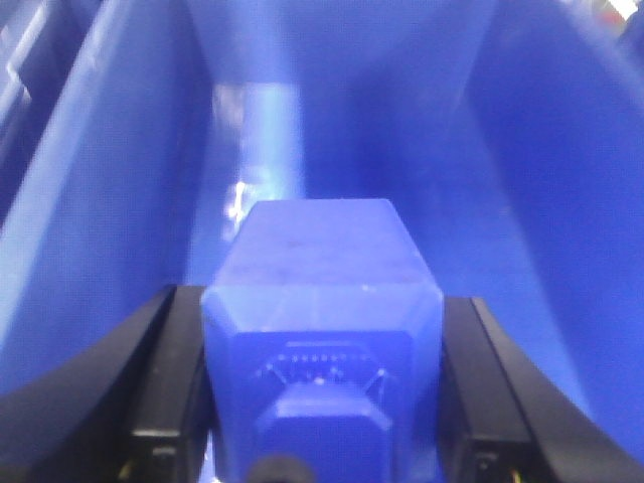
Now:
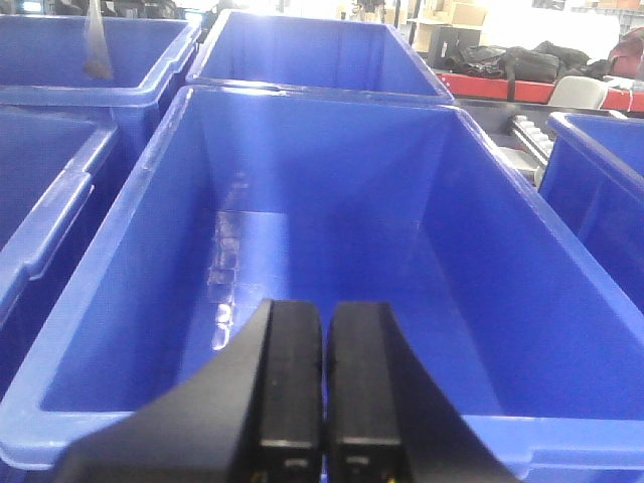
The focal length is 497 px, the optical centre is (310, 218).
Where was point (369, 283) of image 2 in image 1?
[402, 177]
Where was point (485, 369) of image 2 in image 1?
[543, 287]
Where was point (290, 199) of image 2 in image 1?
[301, 68]
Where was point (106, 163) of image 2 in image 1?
[46, 47]
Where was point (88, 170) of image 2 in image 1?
[14, 68]
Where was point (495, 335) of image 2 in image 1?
[562, 250]
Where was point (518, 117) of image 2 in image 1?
out of view
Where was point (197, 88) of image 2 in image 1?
out of view
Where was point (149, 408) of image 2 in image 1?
on the gripper
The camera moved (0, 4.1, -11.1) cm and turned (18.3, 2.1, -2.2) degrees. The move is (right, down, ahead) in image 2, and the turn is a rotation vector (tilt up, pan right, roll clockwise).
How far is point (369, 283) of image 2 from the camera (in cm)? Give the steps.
In image 1: (402, 177)
Lens distortion: small
Corrected for the turn = (402, 177) rotated by (-18.3, -2.1, 2.2) degrees = (384, 341)
Disparity in y = 341 - 283 = 58 px
Pixels from centre = 341 - 218 = 123 px
Depth = (focal length × move down - pixels from centre × move ahead) / disparity = (497 × 4.1 - 123 × (-11.1)) / 58 = (2037.7 - (-1365.3)) / 58 = 3403 / 58 = 58.7 cm
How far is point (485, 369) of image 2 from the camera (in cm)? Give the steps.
In image 1: (543, 287)
Lens distortion: small
Corrected for the turn = (543, 287) rotated by (-18.3, -2.1, 2.2) degrees = (538, 470)
Disparity in y = 470 - 369 = 101 px
Pixels from centre = 470 - 218 = 252 px
Depth = (focal length × move down - pixels from centre × move ahead) / disparity = (497 × 4.1 - 252 × (-11.1)) / 101 = (2037.7 - (-2797.2)) / 101 = 4834.9 / 101 = 47.9 cm
